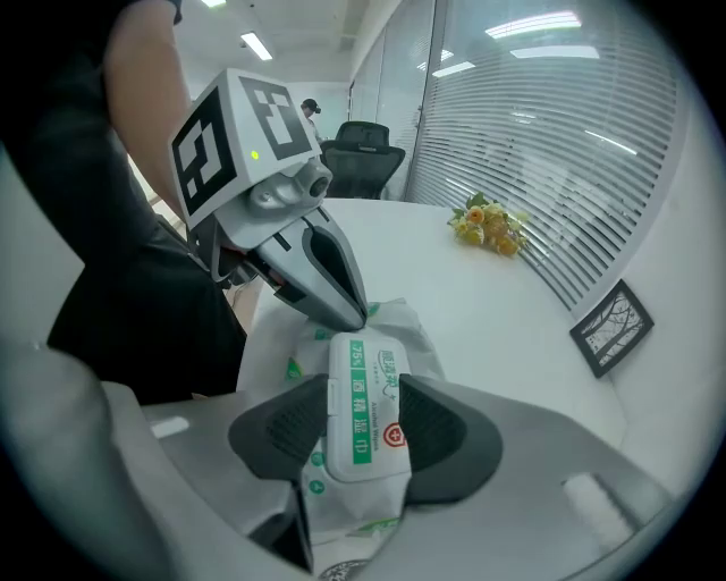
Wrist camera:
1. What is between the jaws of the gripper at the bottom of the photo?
a pack of alcohol wipes
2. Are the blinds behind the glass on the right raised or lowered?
lowered
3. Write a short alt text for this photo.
Fisheye view of two grippers at a white table in an office, with yellow and orange flowers and a framed tree picture off to the right.
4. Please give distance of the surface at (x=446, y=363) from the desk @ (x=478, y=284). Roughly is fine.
approx. 190 mm
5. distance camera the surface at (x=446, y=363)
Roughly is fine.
approx. 175 mm
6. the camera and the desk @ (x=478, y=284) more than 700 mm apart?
no
